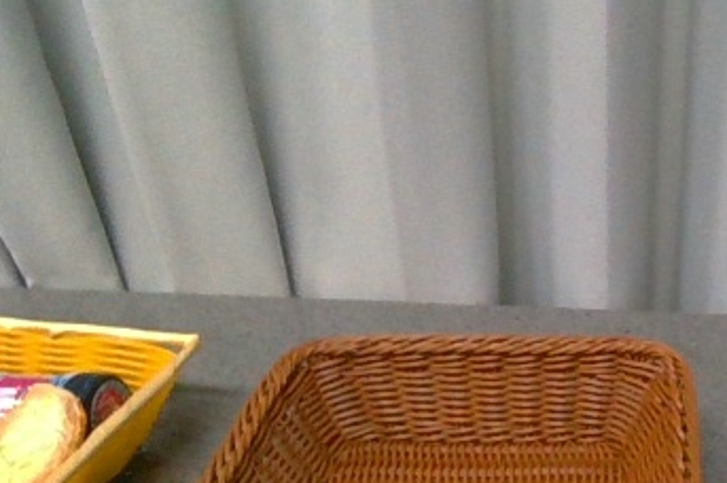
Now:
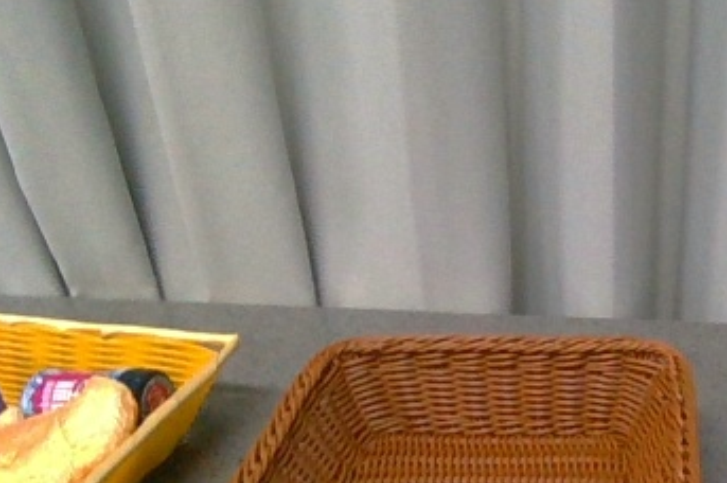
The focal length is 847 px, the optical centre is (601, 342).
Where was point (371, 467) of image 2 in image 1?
[344, 480]
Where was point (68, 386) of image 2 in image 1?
[11, 393]
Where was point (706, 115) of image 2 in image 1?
[707, 92]
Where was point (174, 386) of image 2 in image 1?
[129, 392]
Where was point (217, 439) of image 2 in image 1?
[178, 447]
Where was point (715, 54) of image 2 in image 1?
[717, 25]
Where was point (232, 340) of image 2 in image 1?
[192, 340]
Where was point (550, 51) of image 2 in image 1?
[537, 23]
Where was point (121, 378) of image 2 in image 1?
[68, 384]
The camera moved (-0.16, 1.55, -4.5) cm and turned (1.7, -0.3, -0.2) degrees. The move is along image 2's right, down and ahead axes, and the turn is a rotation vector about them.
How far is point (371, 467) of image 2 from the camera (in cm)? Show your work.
Same point in image 1: (344, 480)
Lens distortion: small
Corrected for the turn = (344, 480) rotated by (-1.7, 0.3, 0.2) degrees = (347, 505)
Disparity in y = 505 - 467 = 38 px
Pixels from centre = 505 - 342 = 163 px
Depth = (focal length * move down - pixels from centre * move ahead) / disparity = (847 * 1.55 - 163 * (-4.5)) / 38 = (1312.85 - (-733.5)) / 38 = 2046.35 / 38 = 53.9 cm
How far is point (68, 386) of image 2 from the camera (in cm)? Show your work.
Same point in image 1: (11, 393)
Lens distortion: too large to triangulate
Depth: about 52.8 cm
